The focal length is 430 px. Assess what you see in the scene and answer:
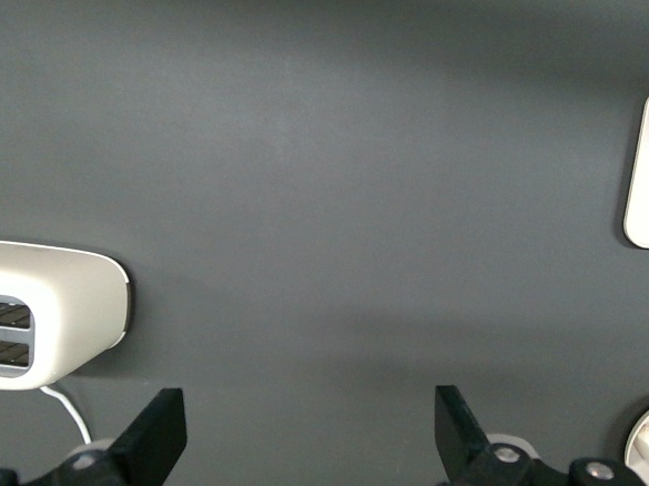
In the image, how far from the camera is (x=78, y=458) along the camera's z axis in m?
0.109

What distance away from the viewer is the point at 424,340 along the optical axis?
59.6 centimetres

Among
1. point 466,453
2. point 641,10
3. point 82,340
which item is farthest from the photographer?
point 641,10

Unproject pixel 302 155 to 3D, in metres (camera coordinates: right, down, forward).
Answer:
(-0.029, -0.115, 0.574)

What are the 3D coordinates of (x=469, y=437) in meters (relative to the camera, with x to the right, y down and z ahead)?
(0.039, 0.053, 0.113)

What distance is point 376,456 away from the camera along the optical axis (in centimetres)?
61.6

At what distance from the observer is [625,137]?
559 mm

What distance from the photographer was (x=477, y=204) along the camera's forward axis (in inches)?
22.61

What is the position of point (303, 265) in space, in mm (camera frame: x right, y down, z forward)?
(-28, 31, 590)

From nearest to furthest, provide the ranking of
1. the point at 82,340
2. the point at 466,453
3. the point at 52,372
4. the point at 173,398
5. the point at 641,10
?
the point at 466,453
the point at 173,398
the point at 52,372
the point at 82,340
the point at 641,10

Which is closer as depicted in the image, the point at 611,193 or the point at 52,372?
the point at 52,372

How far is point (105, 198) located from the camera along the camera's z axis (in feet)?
1.927

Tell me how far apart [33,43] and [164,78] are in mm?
172

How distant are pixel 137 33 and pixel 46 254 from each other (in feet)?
1.003

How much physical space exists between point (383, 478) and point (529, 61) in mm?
614

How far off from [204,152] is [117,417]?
400mm

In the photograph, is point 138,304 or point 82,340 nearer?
point 82,340

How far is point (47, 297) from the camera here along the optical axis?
1.465 ft

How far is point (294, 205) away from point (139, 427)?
0.469m

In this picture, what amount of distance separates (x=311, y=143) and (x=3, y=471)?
50.8cm

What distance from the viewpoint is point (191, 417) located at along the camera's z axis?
61.8cm

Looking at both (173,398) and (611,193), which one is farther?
(611,193)

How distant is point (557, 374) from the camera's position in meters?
0.596
